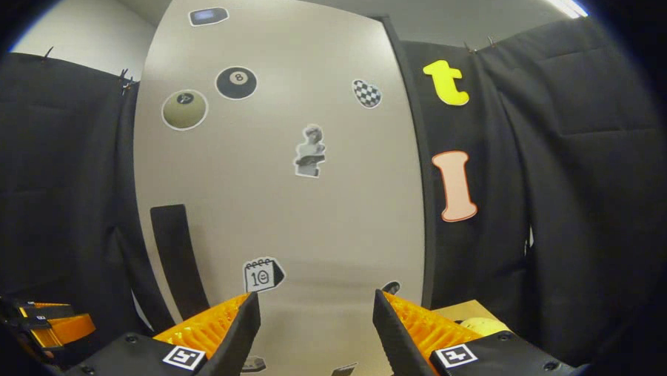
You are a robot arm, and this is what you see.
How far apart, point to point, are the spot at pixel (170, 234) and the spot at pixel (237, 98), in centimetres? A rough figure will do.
17
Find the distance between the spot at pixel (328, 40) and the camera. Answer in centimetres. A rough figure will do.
27
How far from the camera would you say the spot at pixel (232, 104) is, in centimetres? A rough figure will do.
22
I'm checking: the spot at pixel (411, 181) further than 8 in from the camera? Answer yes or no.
yes
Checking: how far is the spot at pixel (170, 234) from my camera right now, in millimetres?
187
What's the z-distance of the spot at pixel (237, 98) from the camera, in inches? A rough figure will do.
9
